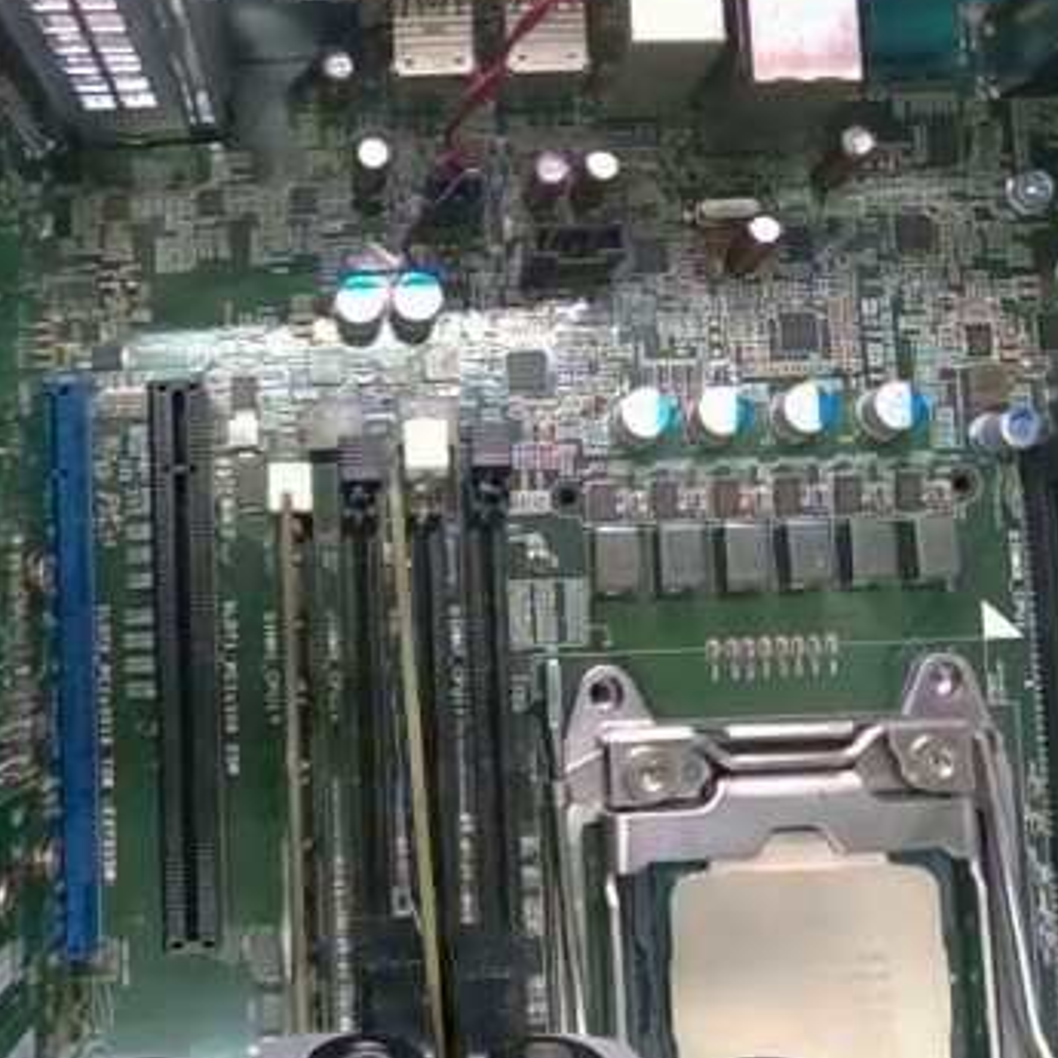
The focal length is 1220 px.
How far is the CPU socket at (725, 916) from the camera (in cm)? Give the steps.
Actual span ≈ 7.5 cm
Endpoints: (550, 923), (1022, 906)
Apparent span = sqrt((1022 - 550)^2 + (923 - 906)^2) = 472 px
Distance from the camera = focal length * actual span / apparent span = 1220 * 7.5 / 472 = 19.4 cm
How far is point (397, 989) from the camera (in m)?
0.143
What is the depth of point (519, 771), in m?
0.198
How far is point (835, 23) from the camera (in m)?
0.178
